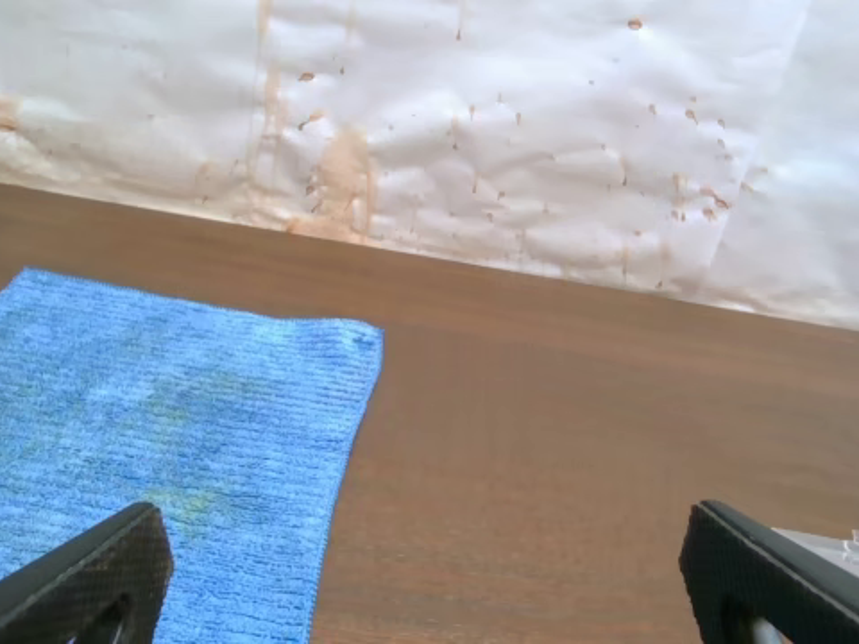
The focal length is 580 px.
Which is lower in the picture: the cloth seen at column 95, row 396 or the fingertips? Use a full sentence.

The fingertips are lower in the picture.

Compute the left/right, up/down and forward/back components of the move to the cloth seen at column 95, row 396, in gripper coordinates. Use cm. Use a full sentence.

In the gripper's own frame, the offset from the fingertips to the cloth seen at column 95, row 396 is 21.1 cm left, 12.7 cm down and 21.8 cm forward.

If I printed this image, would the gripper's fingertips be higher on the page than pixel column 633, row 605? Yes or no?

Yes.

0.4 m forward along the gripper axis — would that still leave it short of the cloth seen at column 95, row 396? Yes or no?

no

